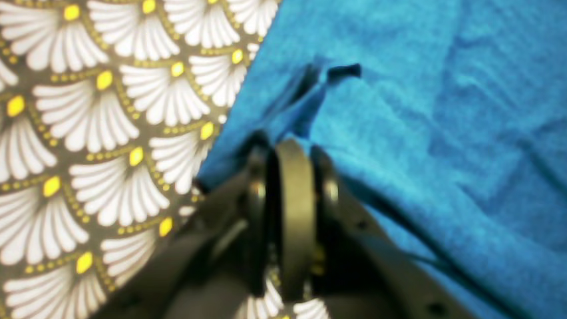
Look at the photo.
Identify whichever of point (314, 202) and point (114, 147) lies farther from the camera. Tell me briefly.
My answer is point (114, 147).

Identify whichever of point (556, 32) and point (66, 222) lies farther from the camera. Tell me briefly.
My answer is point (556, 32).

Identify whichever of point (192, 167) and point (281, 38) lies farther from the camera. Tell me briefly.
My answer is point (281, 38).

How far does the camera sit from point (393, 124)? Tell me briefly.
Approximately 178mm.

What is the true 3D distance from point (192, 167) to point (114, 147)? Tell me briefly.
28mm

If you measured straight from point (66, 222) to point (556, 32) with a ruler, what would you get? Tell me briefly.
Roughly 327mm in a straight line.

